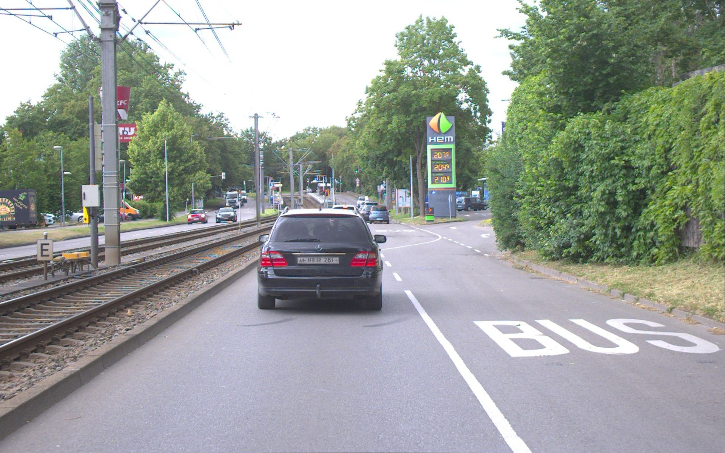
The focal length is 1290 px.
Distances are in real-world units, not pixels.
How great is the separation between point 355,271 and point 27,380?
23.1ft

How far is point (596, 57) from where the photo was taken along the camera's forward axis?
27.6m

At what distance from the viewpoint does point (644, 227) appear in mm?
25390

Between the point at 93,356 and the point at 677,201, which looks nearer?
the point at 93,356

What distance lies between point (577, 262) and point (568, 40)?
479 cm

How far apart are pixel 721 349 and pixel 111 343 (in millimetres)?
6329

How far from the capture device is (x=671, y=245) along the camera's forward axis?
24.8m

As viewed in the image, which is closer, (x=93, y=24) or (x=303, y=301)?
(x=303, y=301)

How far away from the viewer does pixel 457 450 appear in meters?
8.19

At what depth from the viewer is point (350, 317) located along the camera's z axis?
17.8 metres

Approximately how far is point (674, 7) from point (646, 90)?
203cm

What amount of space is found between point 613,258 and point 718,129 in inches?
247

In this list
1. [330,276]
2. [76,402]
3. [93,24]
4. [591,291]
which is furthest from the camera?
[93,24]

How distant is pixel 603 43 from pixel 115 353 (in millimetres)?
17365

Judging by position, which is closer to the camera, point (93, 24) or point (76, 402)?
point (76, 402)

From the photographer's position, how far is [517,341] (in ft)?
48.2

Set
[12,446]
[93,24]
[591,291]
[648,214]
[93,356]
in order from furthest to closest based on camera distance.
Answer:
[93,24] → [648,214] → [591,291] → [93,356] → [12,446]

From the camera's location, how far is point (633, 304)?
775 inches

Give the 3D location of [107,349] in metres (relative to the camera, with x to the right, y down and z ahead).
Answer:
(-2.46, 1.24, 12.62)

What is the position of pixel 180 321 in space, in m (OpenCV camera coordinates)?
(-2.23, 1.23, 16.05)

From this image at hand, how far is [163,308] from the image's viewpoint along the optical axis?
58.6 ft

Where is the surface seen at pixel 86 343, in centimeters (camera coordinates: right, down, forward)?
(-291, 128, 1376)

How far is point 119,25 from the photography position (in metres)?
31.5
